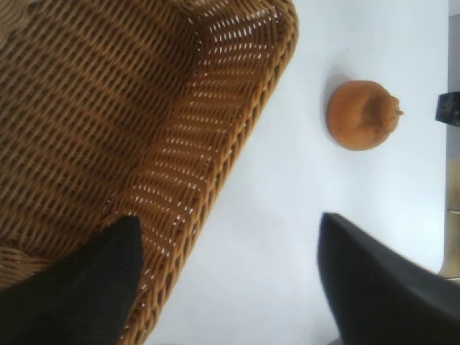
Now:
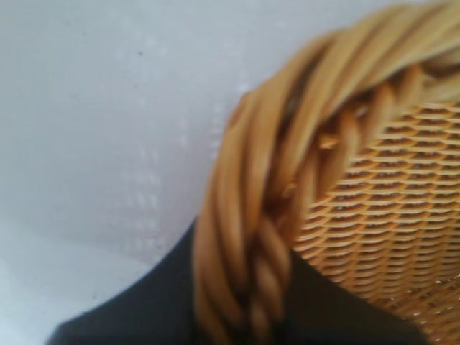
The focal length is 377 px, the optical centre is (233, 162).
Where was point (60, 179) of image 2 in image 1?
out of view
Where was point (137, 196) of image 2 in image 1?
out of view
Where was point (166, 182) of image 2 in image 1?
out of view
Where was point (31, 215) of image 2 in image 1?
out of view
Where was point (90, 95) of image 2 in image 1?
out of view
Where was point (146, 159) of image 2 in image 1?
out of view
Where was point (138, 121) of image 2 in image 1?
out of view
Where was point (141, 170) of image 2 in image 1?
out of view
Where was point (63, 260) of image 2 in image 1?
out of view
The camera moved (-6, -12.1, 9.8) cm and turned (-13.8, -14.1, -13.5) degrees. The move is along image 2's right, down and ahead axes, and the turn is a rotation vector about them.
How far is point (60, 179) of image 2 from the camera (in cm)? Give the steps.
Match in image 1: out of view, so can't triangulate
Estimated depth ≈ 17.1 cm
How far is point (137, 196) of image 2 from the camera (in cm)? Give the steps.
Match in image 1: out of view, so can't triangulate
Estimated depth ≈ 18.5 cm
